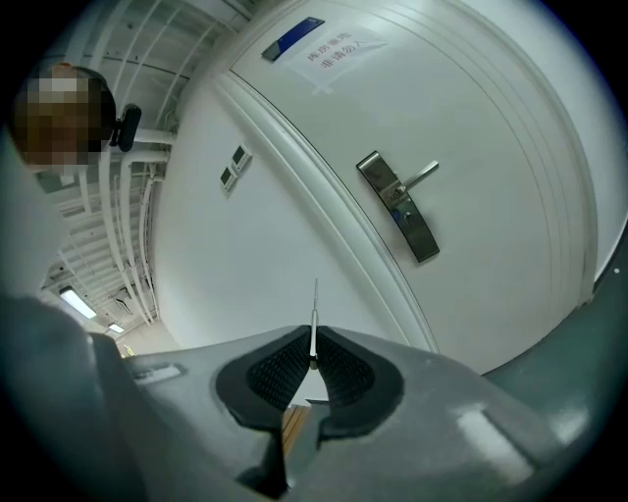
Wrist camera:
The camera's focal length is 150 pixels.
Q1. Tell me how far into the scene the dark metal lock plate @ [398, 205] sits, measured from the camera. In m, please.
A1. 0.353 meters.

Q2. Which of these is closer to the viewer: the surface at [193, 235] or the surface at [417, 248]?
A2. The surface at [417, 248].

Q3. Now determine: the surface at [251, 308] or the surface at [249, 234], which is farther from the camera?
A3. The surface at [251, 308].

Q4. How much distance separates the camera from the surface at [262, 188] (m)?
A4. 0.490 meters.

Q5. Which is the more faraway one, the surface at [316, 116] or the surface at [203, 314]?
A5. The surface at [203, 314].

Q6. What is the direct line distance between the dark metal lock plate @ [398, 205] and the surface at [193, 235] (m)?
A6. 1.042 meters.

